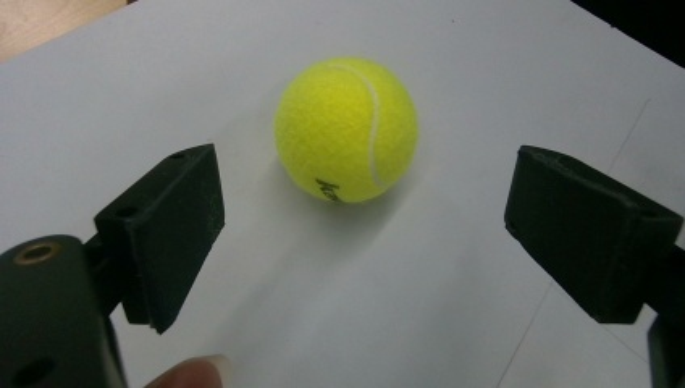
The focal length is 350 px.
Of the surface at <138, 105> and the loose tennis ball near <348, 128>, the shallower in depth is the loose tennis ball near <348, 128>.
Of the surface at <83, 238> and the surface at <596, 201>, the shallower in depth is the surface at <596, 201>.
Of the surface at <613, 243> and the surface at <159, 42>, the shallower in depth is the surface at <613, 243>.
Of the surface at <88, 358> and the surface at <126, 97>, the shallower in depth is the surface at <88, 358>.
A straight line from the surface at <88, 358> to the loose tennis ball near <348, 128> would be 107 mm long.
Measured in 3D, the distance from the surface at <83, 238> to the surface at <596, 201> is 191 mm.
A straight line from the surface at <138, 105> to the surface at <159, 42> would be 49 mm long.
